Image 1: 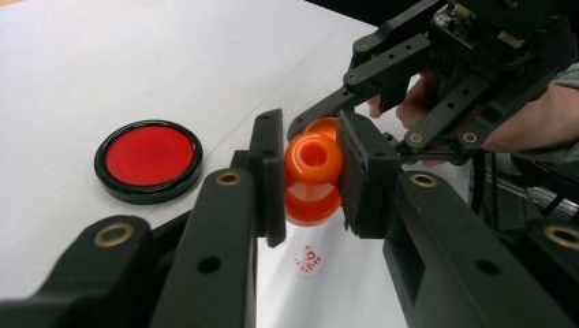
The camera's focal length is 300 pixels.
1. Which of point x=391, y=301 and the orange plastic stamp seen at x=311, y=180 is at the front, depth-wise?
the orange plastic stamp seen at x=311, y=180
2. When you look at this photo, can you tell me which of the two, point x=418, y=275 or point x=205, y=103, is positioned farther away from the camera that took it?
point x=205, y=103
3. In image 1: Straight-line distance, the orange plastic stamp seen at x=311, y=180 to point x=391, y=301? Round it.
12 centimetres
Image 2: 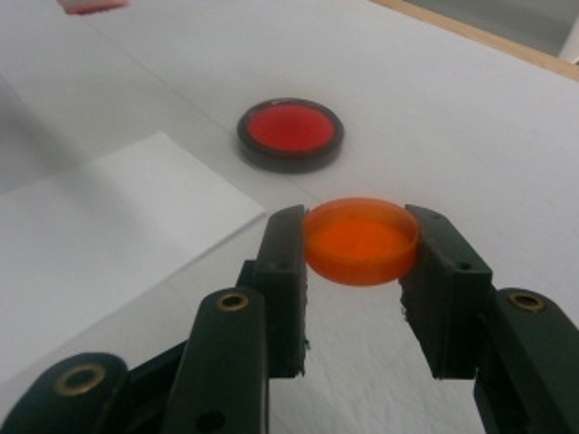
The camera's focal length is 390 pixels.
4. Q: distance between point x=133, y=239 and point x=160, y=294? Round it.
4 centimetres
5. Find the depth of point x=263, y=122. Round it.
26 centimetres
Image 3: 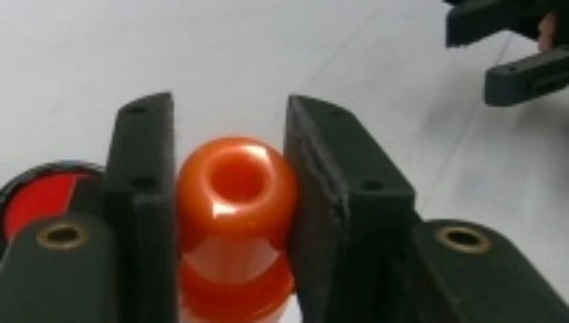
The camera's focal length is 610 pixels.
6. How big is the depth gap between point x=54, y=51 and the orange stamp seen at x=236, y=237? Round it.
23 centimetres
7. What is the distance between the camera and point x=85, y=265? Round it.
7 centimetres
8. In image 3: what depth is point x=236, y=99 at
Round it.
35 centimetres
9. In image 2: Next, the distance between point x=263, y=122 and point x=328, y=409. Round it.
18 centimetres
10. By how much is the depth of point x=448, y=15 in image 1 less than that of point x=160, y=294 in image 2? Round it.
3 centimetres
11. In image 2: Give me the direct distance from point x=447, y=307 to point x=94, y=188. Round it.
21 centimetres
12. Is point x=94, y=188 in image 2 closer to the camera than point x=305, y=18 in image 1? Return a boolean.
true
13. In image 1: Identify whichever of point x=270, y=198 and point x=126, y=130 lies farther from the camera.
point x=126, y=130
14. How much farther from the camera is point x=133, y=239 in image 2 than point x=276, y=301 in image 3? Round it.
9 centimetres
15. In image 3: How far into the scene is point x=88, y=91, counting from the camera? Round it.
31 centimetres
